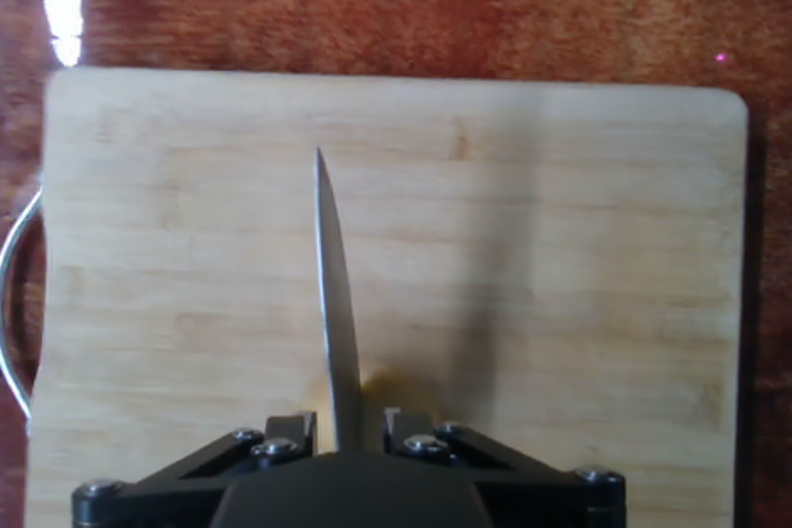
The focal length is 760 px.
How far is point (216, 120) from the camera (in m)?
0.37
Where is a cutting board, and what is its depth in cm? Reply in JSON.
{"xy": [540, 199], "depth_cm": 35.8}
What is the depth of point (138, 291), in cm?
37.0
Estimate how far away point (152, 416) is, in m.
0.37
